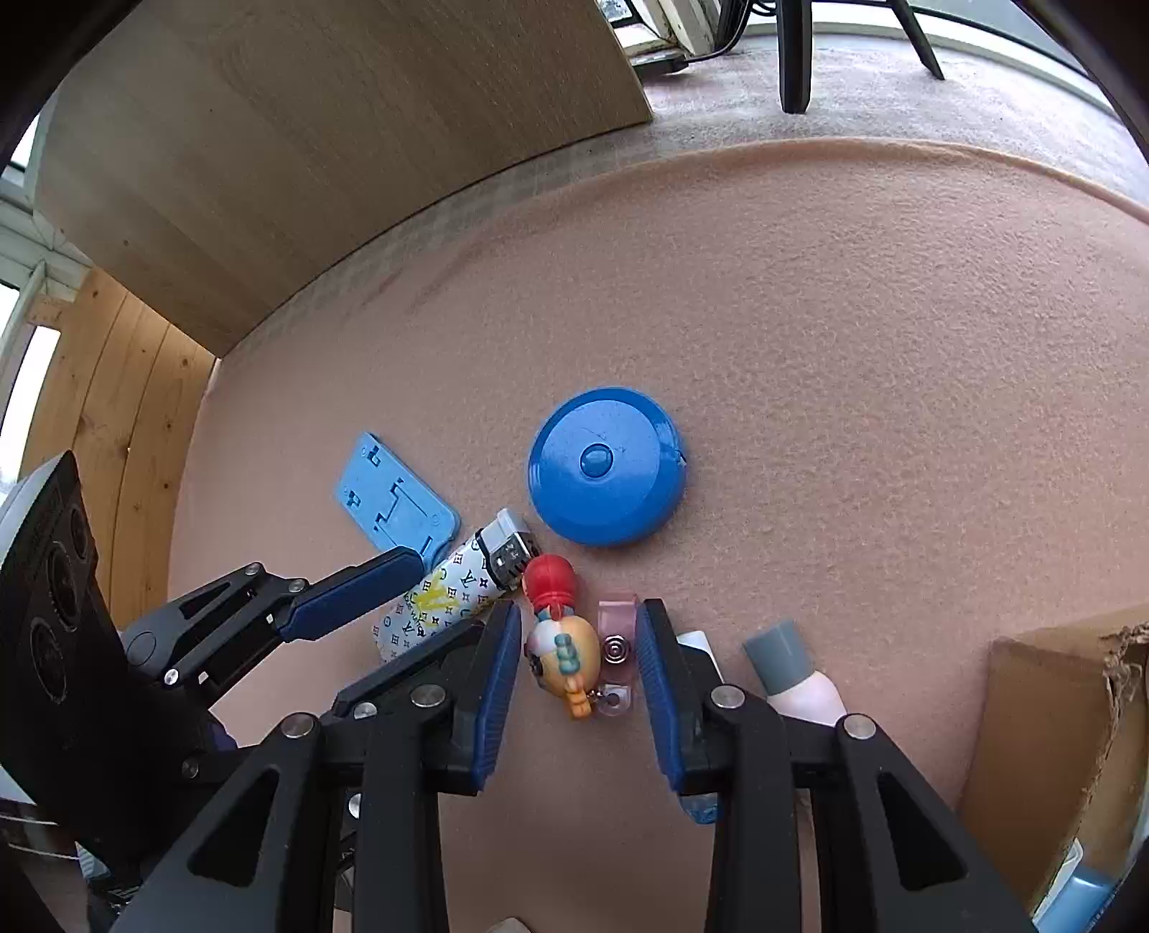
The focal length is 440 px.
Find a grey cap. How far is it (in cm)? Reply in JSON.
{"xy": [780, 656], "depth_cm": 9.7}
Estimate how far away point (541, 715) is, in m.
0.14
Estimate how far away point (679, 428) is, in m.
0.14
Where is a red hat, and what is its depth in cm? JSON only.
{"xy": [548, 581], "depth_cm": 12.4}
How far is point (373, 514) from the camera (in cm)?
18.3
